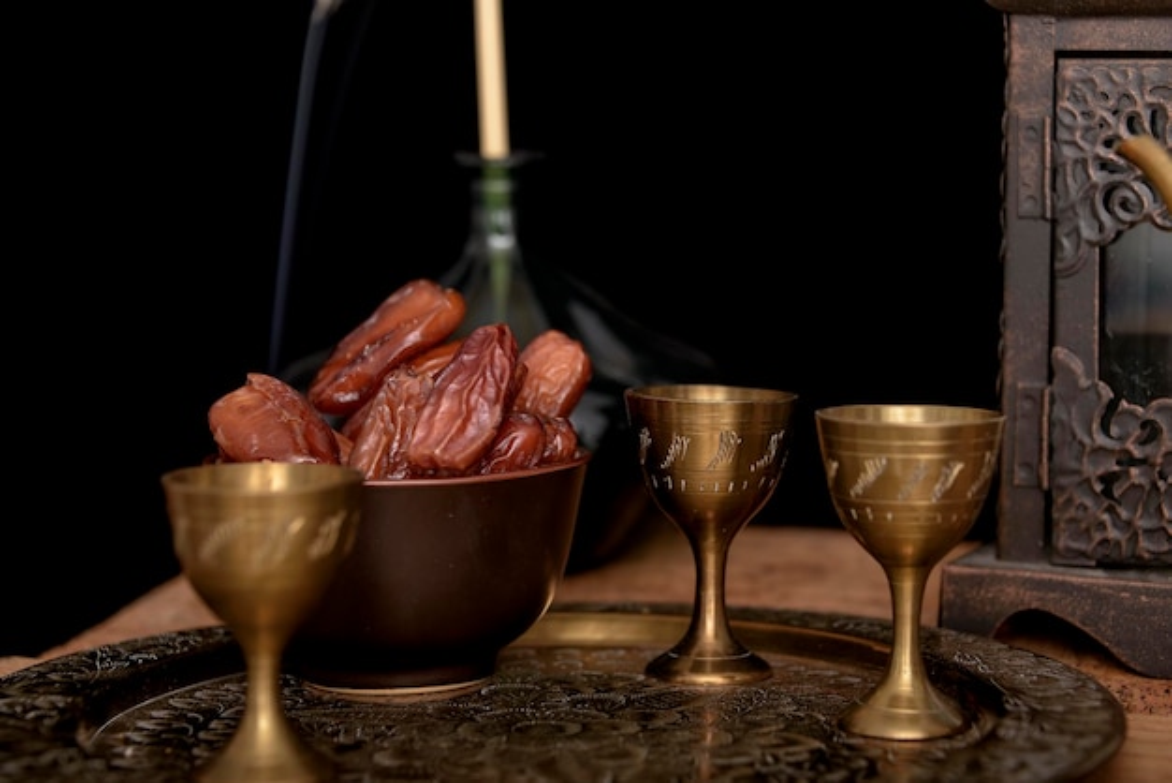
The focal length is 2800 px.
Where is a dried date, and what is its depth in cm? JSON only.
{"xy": [467, 403], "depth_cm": 75.1}
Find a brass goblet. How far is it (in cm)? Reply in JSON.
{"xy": [908, 532], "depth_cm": 71.7}
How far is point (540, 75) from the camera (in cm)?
116.0
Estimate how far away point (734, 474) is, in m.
0.776
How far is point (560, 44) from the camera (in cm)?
114.9
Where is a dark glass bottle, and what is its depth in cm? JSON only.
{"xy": [583, 321], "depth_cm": 98.0}
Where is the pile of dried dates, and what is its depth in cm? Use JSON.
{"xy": [414, 396], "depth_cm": 76.1}
